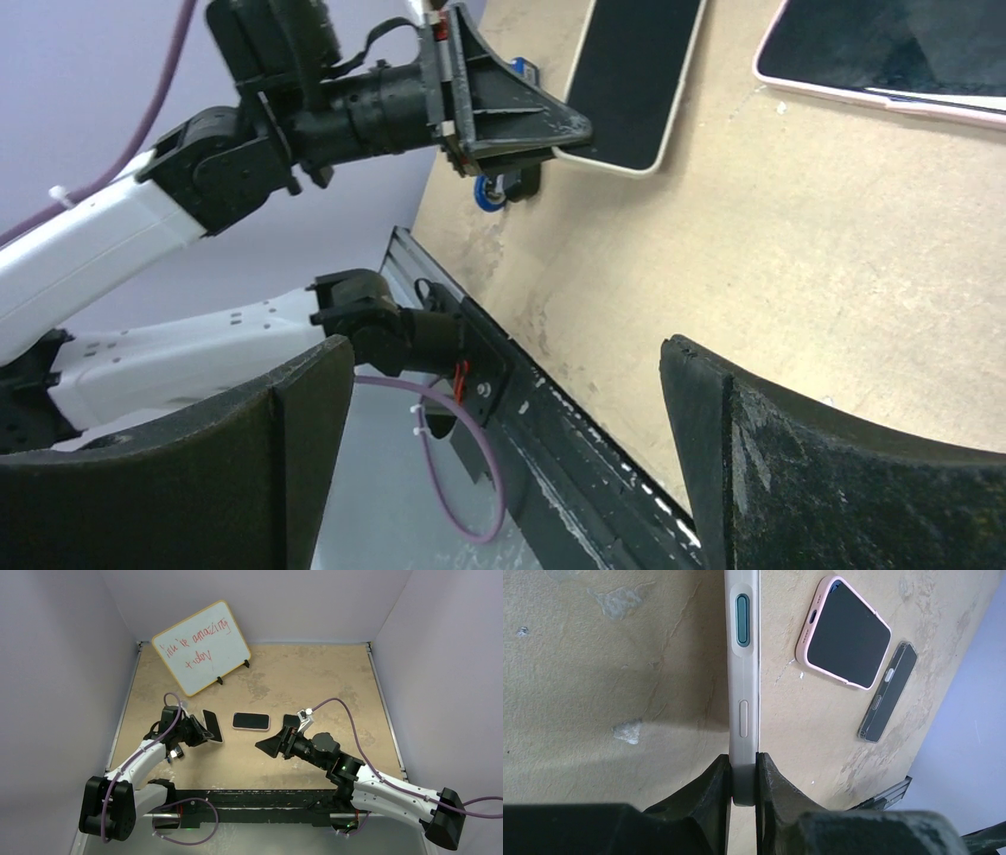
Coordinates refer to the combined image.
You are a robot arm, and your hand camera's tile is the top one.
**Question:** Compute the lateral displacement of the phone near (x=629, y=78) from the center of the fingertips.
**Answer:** 9 centimeters to the right or so.

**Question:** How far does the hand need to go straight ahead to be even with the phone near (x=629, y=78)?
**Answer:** 28 centimeters.

